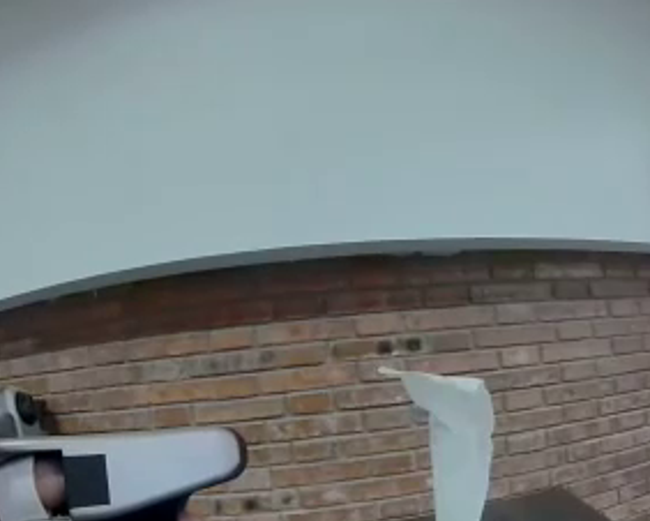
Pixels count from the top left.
The real-world distance between the point at (291, 254) and the point at (171, 353) is approximately 0.40 meters.
The photo places the white straw at (462, 503) at a depth of 0.08 meters.
The direct distance between the point at (303, 266) and the white straw at (462, 503) works out to 0.82 meters.
Looking through the camera, the point at (291, 254) is about 0.82 meters away.
In camera coordinates, the point at (478, 349) has a depth of 0.78 meters.
In the real scene, the point at (478, 349) and the point at (422, 95) are separated by 0.65 meters, point to point.
Relative to the camera, the point at (422, 95) sits at a depth of 0.84 meters.
Looking through the camera, the point at (250, 349) is about 0.86 meters away.
